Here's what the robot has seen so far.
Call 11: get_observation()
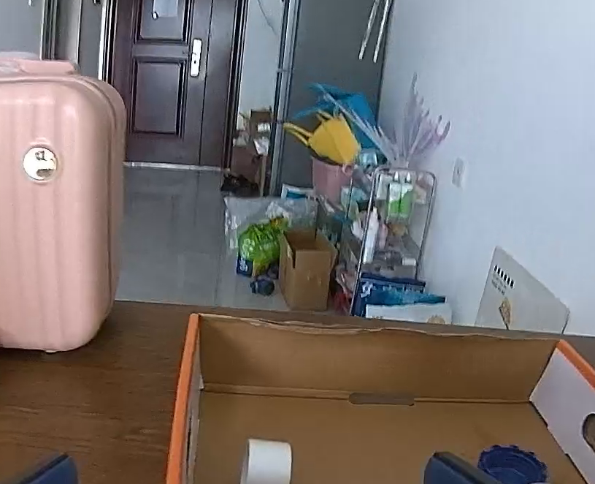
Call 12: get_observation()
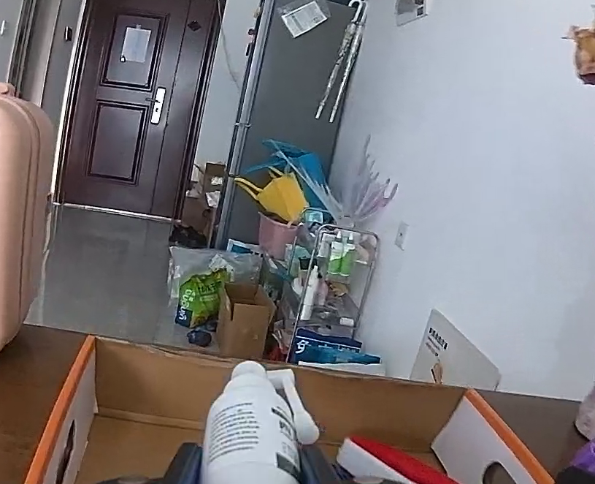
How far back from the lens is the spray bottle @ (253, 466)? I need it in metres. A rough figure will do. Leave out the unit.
0.1
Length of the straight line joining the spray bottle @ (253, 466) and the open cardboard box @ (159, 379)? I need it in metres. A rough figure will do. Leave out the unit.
0.3
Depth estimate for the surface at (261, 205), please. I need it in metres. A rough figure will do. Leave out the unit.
2.9
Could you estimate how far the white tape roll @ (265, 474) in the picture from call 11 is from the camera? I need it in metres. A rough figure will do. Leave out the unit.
0.3
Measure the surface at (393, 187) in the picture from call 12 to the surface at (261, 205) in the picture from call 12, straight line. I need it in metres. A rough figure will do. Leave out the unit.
1.0
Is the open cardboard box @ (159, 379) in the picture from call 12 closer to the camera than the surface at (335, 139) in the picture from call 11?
yes
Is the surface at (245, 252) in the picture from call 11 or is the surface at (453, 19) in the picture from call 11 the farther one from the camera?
surface at (245, 252) in the picture from call 11
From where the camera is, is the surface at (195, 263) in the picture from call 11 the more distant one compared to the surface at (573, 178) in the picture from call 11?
yes
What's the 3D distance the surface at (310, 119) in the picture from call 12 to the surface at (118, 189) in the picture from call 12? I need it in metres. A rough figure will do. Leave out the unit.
2.3
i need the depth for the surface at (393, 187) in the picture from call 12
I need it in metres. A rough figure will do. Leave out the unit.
2.1
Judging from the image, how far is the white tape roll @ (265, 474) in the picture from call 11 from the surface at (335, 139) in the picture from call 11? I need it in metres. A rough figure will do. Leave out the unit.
2.4
